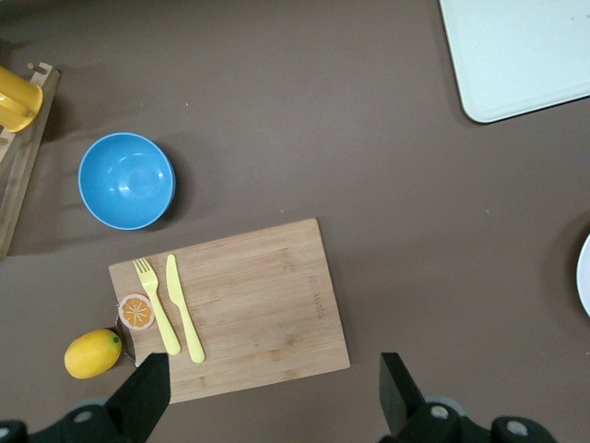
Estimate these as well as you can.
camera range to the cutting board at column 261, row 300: 54.3 cm
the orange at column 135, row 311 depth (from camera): 54.9 cm
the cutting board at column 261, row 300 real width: 25.0 cm
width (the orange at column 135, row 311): 5.4 cm
